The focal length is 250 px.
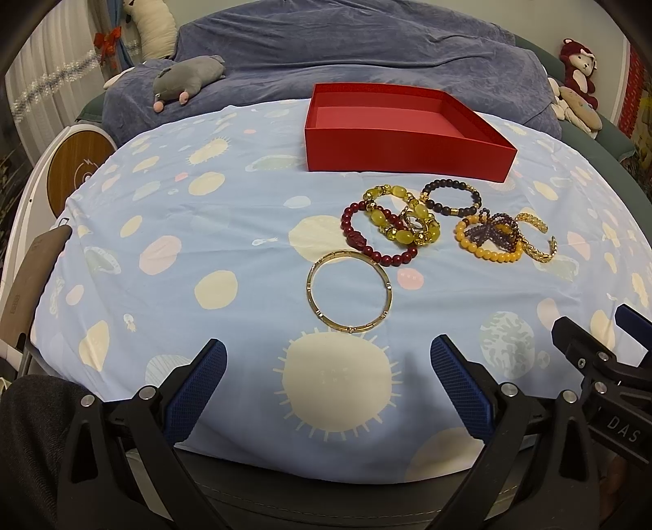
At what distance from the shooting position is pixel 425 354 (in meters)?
0.13

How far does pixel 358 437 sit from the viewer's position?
4.18 inches

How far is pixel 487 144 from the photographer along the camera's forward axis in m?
0.20

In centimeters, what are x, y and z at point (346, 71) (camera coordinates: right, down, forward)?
(7.9, -78.1, 79.2)

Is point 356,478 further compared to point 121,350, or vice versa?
point 121,350

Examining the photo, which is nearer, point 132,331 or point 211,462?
point 211,462

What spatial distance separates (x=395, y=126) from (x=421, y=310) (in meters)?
0.30

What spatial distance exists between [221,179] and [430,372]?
269 millimetres

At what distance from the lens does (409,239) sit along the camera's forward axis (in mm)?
177

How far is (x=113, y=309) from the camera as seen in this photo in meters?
0.15

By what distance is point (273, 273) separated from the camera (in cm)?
17.3

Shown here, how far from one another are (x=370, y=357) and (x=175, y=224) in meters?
0.21

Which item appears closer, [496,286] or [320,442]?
[320,442]

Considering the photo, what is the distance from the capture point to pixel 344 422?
4.41 inches

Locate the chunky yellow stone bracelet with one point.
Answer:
[401, 218]

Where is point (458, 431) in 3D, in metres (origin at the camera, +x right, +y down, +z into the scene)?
(0.072, 0.091, 0.101)

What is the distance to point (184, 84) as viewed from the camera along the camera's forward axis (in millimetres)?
722

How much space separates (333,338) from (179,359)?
0.10 meters
